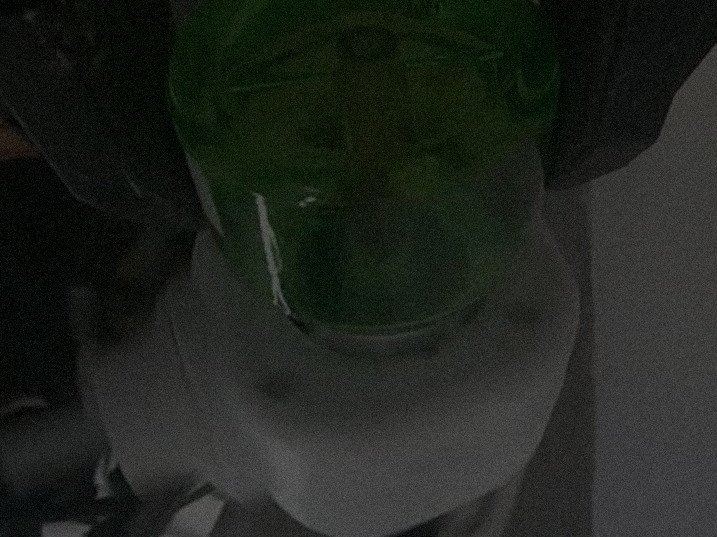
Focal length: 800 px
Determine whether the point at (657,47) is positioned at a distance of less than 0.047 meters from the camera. No.
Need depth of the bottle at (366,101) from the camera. 0.083 meters.
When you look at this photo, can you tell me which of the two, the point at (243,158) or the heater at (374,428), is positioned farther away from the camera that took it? The heater at (374,428).
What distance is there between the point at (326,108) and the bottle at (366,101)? 0.004 meters.
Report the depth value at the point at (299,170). 0.080 meters.
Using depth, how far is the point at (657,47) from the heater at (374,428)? 0.064 meters.
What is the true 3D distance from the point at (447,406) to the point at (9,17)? 0.071 meters.
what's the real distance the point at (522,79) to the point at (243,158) 0.029 meters.
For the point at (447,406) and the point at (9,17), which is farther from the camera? The point at (447,406).
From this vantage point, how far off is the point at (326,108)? 0.083 meters.
